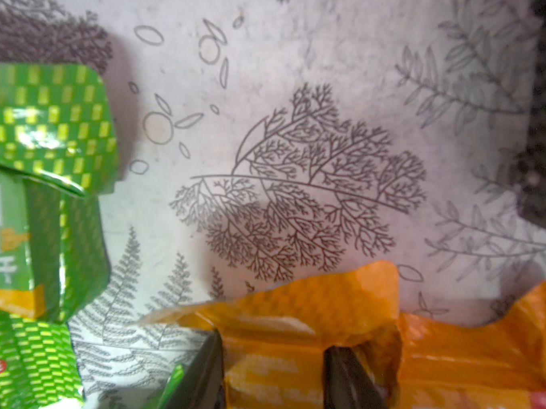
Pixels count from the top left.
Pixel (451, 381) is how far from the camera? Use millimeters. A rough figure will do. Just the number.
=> 76
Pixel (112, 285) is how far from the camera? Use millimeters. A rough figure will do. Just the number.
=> 103
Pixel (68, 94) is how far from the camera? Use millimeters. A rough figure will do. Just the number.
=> 64
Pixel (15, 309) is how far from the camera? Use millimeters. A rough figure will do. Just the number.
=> 81
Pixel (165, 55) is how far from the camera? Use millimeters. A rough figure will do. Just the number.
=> 73
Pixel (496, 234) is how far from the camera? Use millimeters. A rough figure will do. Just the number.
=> 80
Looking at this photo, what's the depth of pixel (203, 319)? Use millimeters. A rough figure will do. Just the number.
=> 94
